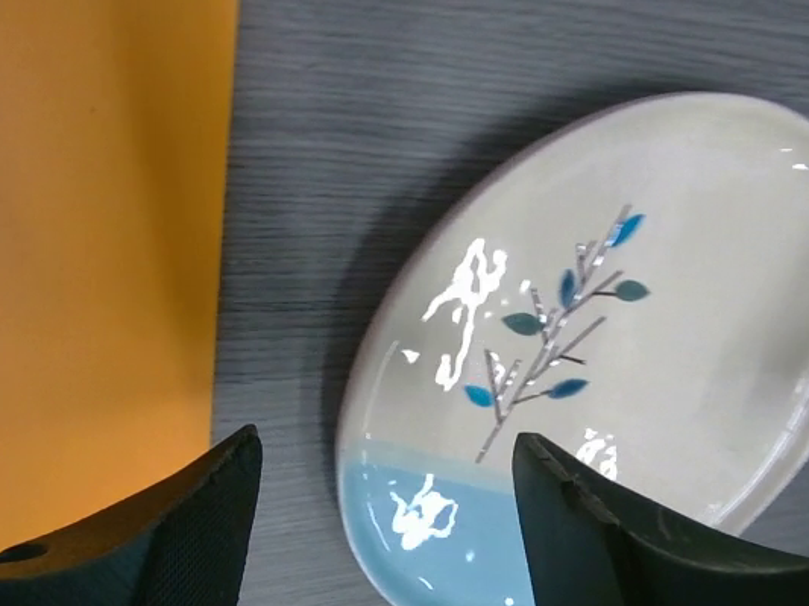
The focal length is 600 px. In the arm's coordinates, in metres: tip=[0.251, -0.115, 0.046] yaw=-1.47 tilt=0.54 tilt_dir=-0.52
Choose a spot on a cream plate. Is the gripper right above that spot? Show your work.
Cream plate: at (633, 334)
Going straight down, the gripper lands at: (366, 401)
Error right in the image ≈ 0.092 m
Error up in the image ≈ 0.007 m
Image right, in the arm's axes = (cos(yaw), sin(yaw)) = (cos(-1.47), sin(-1.47)) = (0.101, -0.995)
Image up, in the arm's axes = (-sin(yaw), cos(yaw)) = (0.995, 0.101)
Move = error right * image right + error up * image up = 0.092 * (0.101, -0.995) + 0.007 * (0.995, 0.101) = (0.016, -0.091) m
Target = tip + move = (0.251, -0.115) + (0.016, -0.091) = (0.267, -0.206) m
Distance to move = sqrt(0.016^2 + (-0.091)^2) = 0.092 m
Lined up (within 0.02 m)? 0.092 >= 0.02, so no
